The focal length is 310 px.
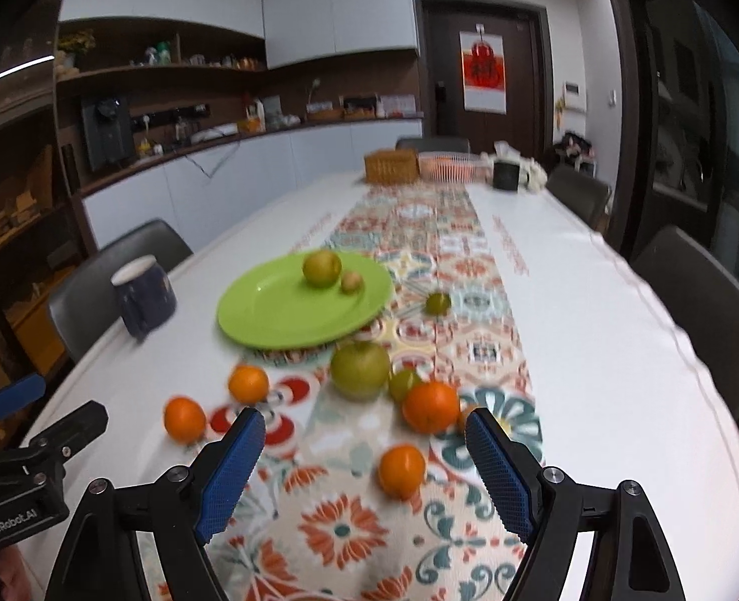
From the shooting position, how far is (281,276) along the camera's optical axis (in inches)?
17.05

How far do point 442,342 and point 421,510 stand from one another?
17.2cm

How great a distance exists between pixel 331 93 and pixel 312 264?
7.098 feet

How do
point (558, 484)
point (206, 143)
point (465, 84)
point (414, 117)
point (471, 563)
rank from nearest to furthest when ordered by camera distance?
point (558, 484)
point (471, 563)
point (206, 143)
point (414, 117)
point (465, 84)

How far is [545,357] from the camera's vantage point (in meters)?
0.272

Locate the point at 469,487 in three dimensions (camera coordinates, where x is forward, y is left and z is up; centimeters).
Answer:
(17.6, -7.0, -12.6)

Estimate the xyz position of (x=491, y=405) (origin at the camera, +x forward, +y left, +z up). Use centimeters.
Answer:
(23.3, -10.2, -8.6)

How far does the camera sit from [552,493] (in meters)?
0.057

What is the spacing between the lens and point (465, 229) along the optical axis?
1.883 feet

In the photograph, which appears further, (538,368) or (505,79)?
(505,79)

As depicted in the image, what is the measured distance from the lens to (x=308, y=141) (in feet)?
6.208

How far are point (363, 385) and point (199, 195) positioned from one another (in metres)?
1.293

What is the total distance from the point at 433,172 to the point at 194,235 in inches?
38.88

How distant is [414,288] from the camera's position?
396 millimetres

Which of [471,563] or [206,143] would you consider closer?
[471,563]

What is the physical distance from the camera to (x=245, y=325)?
0.329 meters

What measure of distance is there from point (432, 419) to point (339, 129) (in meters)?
2.048

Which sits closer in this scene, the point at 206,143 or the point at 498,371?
the point at 498,371

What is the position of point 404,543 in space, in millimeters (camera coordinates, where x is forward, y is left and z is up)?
(146, -23, -149)

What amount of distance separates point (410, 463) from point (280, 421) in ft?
0.386

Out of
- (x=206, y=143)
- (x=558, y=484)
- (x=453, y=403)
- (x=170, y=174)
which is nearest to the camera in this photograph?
(x=558, y=484)

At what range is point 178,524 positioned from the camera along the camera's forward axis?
0.151ft

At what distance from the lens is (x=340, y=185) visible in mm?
1008
